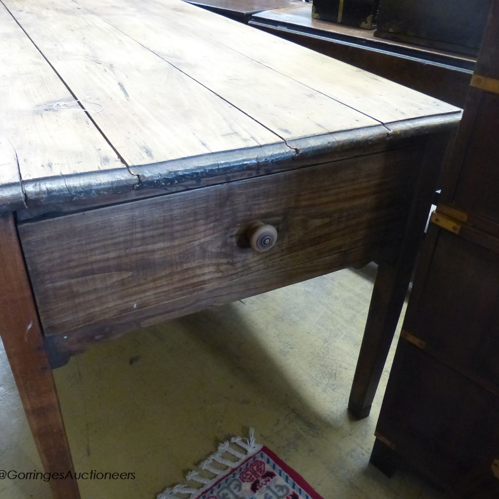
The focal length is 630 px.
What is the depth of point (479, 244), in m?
0.994
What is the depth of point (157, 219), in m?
0.897
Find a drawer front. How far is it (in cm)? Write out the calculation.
Location: (214, 242)
Endpoints: (34, 288), (411, 192)
Span in the image = √((411 − 34)² + (288 − 192)²) = 389 px
True span ≈ 59.4 cm
Distance from the camera = focal length × true span ÷ span in the image = 630 × 59.4 ÷ 389 = 96.2 cm
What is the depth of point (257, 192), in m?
0.955
